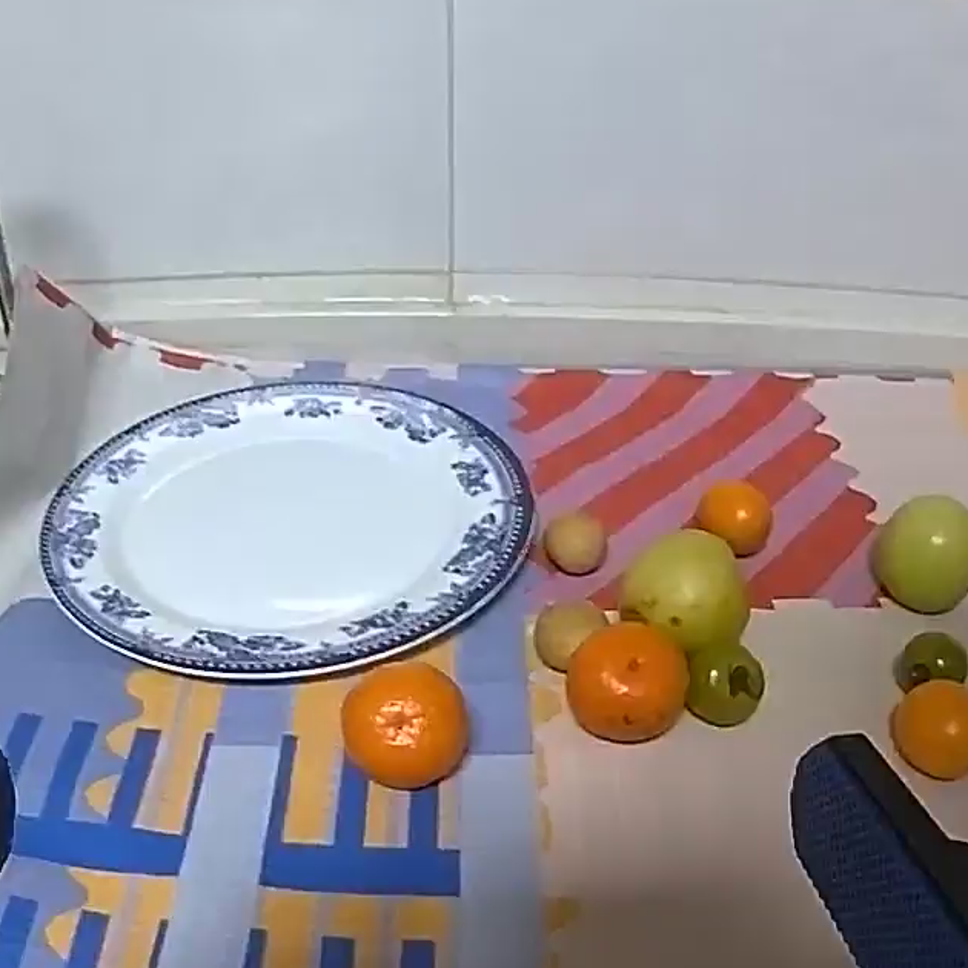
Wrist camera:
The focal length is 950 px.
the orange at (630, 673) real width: 0.04 m
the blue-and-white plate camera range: 0.42 m
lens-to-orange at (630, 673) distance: 0.30 m
